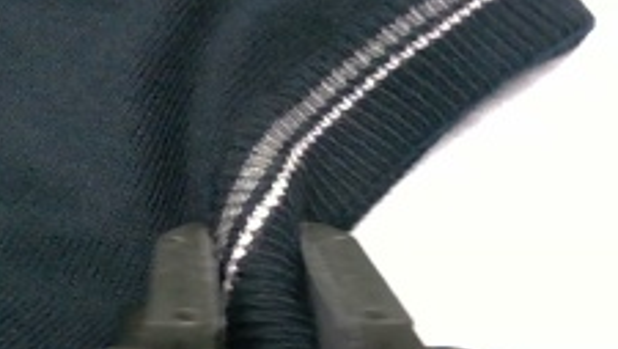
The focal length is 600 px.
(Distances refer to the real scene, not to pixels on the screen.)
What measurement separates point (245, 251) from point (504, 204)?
5.7cm

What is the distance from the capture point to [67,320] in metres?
0.086

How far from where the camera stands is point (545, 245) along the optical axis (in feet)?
0.396

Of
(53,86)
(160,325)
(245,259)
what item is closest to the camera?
(160,325)

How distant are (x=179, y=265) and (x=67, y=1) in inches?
3.07

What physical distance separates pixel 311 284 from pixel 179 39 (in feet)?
0.194

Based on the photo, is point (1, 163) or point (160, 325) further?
point (1, 163)

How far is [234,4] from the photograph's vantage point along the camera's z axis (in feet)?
0.408

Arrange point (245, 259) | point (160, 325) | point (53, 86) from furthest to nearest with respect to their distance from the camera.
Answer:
point (53, 86) → point (245, 259) → point (160, 325)

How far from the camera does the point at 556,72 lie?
111 millimetres

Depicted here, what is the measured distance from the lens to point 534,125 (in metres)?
0.109

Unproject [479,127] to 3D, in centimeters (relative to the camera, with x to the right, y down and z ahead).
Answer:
(2.8, -0.7, 10.7)

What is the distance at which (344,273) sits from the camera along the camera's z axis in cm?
8.5

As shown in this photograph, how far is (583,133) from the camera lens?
130 millimetres

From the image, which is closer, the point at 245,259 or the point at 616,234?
the point at 245,259

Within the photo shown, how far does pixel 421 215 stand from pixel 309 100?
0.087 ft

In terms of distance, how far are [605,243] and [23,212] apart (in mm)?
105

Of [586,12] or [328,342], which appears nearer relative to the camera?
[328,342]

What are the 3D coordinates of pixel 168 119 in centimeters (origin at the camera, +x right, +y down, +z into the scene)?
(-2.6, -1.0, 11.0)

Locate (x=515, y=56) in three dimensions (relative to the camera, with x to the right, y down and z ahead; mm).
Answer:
(33, -19, 108)

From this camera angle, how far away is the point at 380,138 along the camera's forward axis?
0.339 ft

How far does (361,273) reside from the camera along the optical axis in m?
0.085

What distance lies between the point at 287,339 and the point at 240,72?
50mm
